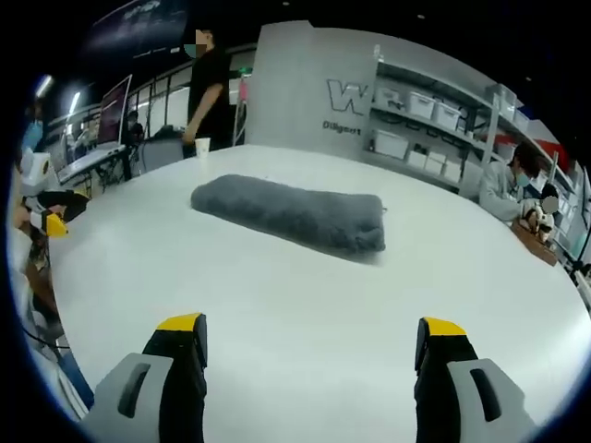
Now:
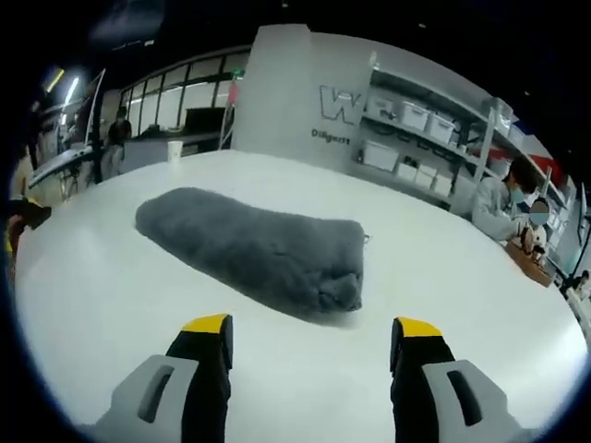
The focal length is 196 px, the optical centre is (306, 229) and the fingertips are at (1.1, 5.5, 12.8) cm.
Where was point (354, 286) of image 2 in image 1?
[379, 235]
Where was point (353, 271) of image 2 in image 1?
[378, 227]
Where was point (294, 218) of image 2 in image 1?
[324, 194]
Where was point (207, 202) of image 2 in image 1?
[255, 184]
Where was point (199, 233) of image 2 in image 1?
[258, 205]
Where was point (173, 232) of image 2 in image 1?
[234, 206]
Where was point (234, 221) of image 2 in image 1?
[282, 196]
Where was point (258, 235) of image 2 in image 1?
[303, 205]
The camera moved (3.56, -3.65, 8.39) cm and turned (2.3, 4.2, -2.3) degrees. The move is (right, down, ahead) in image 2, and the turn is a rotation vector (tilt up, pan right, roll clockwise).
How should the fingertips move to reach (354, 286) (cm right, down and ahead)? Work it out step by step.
In image 1: (379, 235)
Lens distortion: small
Without the rotation = (379, 235) rotated by (-2.3, -4.2, 2.3) degrees = (363, 245)
Disparity in y = 245 − 286 = -41 px
Pixels from centre = 245 − 229 = 16 px
Depth = (focal length × move down − pixels from centre × move ahead) / disparity = (196 × (-3.65) − 16 × 8.39) / (-41) = (-715.4 − 134.24) / (-41) = -849.64 / (-41) = 20.7 cm
Right of the camera ≈ 5.3 cm
Down from the camera ≈ 6.3 cm
Offset = (right, down, depth) − fingertips = (5.3, 6.3, 20.7) − (1.1, 5.5, 12.8) = (4.2, 0.8, 7.9) cm
If I closed now, would that point be between the fingertips? no
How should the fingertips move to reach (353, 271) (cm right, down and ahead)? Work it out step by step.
In image 1: (378, 227)
Lens distortion: small
Without the rotation = (378, 227) rotated by (-2.3, -4.2, 2.3) degrees = (362, 237)
Disparity in y = 237 − 271 = -34 px
Pixels from centre = 237 − 229 = 8 px
Depth = (focal length × move down − pixels from centre × move ahead) / disparity = (196 × (-3.65) − 8 × 8.39) / (-34) = (-715.4 − 67.12) / (-34) = -782.52 / (-34) = 23.0 cm
Right of the camera ≈ 5.7 cm
Down from the camera ≈ 5.1 cm
Offset = (right, down, depth) − fingertips = (5.7, 5.1, 23.0) − (1.1, 5.5, 12.8) = (4.6, -0.4, 10.2) cm
If I closed now, would that point be between the fingertips? no
